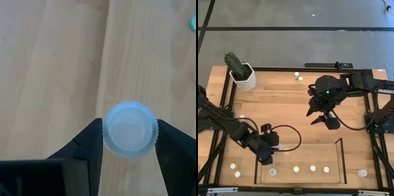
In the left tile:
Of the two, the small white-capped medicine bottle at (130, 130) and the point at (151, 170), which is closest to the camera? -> The small white-capped medicine bottle at (130, 130)
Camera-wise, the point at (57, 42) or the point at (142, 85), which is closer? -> The point at (142, 85)
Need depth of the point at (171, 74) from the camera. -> 22.8 cm
